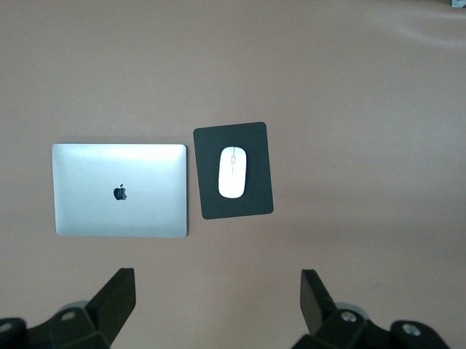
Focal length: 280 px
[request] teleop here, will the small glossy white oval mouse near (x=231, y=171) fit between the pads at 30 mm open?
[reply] no
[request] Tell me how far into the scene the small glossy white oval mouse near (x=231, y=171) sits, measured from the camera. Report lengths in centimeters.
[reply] 61.3 cm
